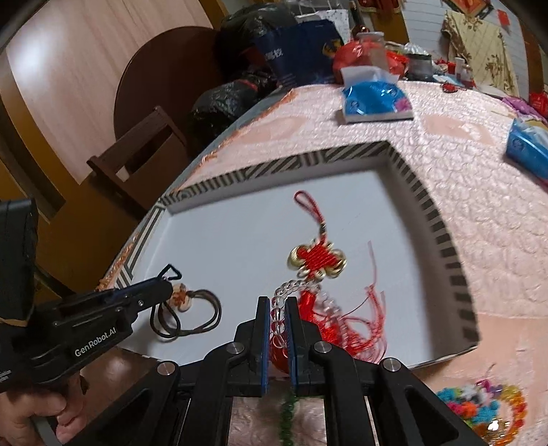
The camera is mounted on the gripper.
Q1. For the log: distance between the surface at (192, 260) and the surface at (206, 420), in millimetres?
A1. 217

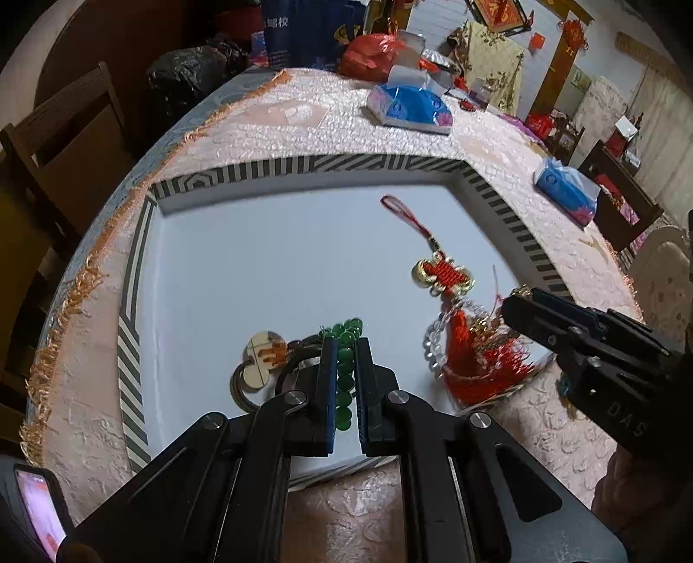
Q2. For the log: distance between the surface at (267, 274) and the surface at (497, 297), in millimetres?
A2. 188

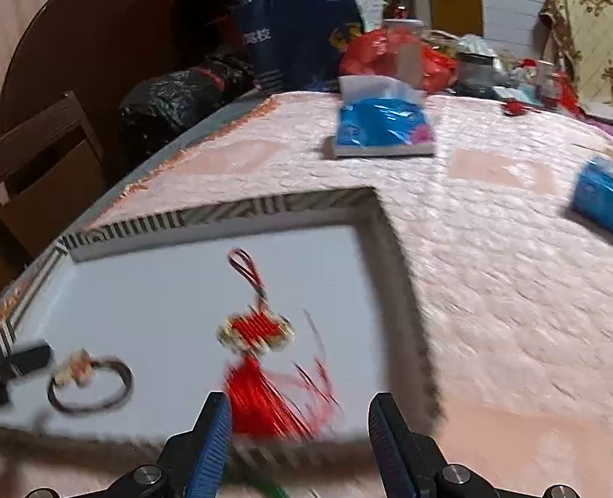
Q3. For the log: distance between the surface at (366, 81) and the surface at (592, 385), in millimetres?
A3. 424

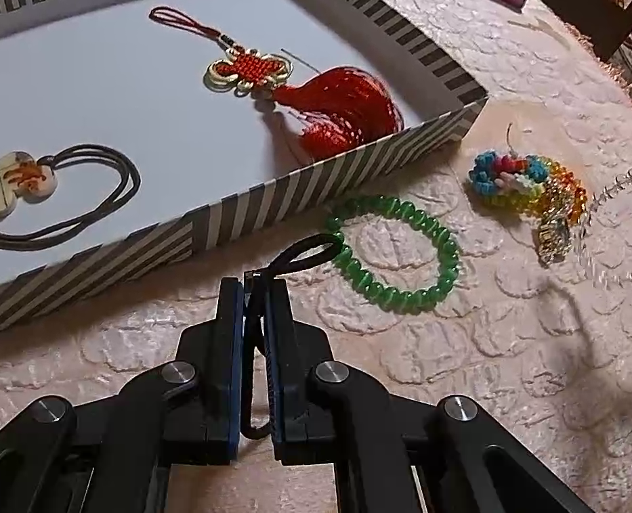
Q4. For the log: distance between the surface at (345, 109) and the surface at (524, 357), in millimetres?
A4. 145

